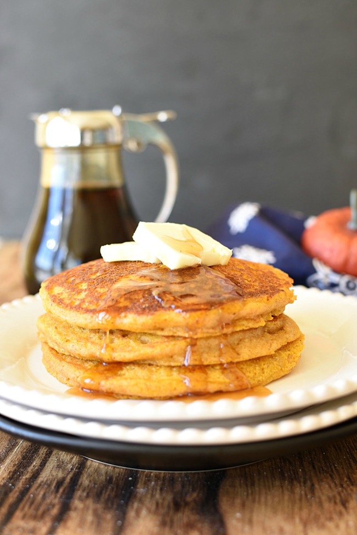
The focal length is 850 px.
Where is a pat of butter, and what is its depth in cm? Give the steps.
Pixel: (181, 245)
Endpoints: (134, 233), (229, 257)
Apparent size = √((229 - 134)² + (257 - 233)²) = 98 px
Actual size ≈ 4.2 cm
Depth = focal length × actual size / apparent size = 850 × 4.2 / 98 = 36.4 cm
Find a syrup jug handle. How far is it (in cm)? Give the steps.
Pixel: (160, 140)
Endpoints: (141, 114), (171, 210)
Apparent size = √((171 - 141)² + (210 - 114)²) = 101 px
Actual size ≈ 6.6 cm
Depth = focal length × actual size / apparent size = 850 × 6.6 / 101 = 55.5 cm
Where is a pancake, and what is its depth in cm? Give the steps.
Pixel: (164, 343)
Endpoints: (39, 337), (294, 339)
Apparent size = √((294 - 39)² + (339 - 337)²) = 255 px
Actual size ≈ 9.8 cm
Depth = focal length × actual size / apparent size = 850 × 9.8 / 255 = 32.7 cm
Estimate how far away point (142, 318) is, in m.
0.32
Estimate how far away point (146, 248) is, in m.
0.36
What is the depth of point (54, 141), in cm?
49.5
